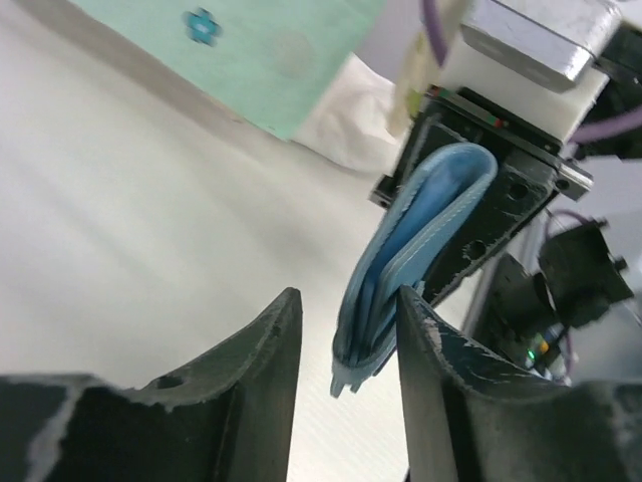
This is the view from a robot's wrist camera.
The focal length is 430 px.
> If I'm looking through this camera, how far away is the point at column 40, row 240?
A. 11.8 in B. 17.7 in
A. 11.8 in
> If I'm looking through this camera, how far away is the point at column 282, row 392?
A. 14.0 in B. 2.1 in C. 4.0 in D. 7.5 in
C. 4.0 in
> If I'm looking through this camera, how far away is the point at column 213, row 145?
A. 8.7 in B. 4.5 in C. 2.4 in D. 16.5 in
D. 16.5 in
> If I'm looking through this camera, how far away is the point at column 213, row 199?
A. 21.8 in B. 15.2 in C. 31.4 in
B. 15.2 in
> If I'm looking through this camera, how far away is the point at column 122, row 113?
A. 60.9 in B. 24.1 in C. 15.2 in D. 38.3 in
C. 15.2 in
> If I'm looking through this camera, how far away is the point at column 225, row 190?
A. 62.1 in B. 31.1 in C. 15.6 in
C. 15.6 in
